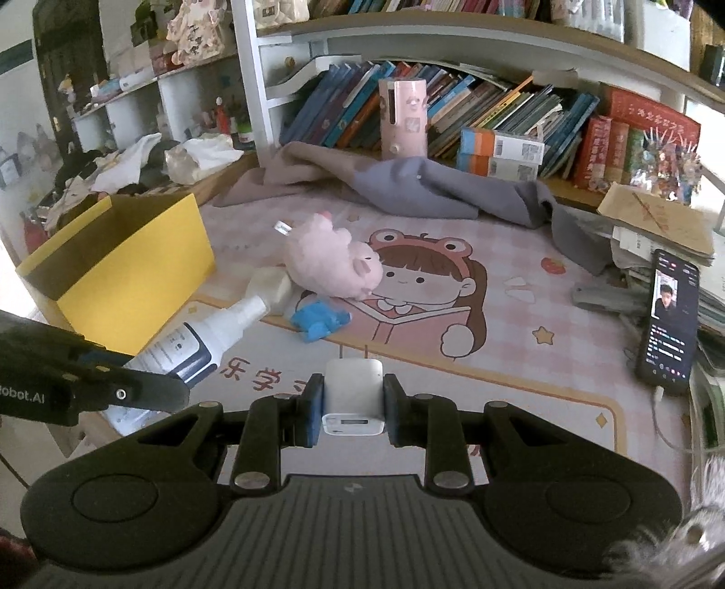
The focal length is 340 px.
what is distance of the spot at pixel (118, 101) to the camera
Tell me briefly. Answer: Maybe 0.888 metres.
Less than 0.16 metres between the lens and the spot at pixel (263, 433)? Yes or no? Answer: yes
Of the spot at pixel (506, 294) and the spot at pixel (478, 173), which is a longer way from the camera? Answer in a sentence. Answer: The spot at pixel (478, 173) is deeper.
Distance of the spot at pixel (113, 523) from camera < 0.02 metres? Yes or no? Answer: no
what is distance of the spot at pixel (575, 262) to the camera
Answer in a sentence. Answer: I'd estimate 0.400 metres.
Tell me how far into the scene the spot at pixel (255, 288) sits, measured from the camera. Tell me briefly. Answer: Approximately 0.362 metres.
What's the distance between the spot at pixel (263, 433) and the spot at pixel (118, 101)? Answer in a sentence. Answer: My estimate is 1.424 metres.
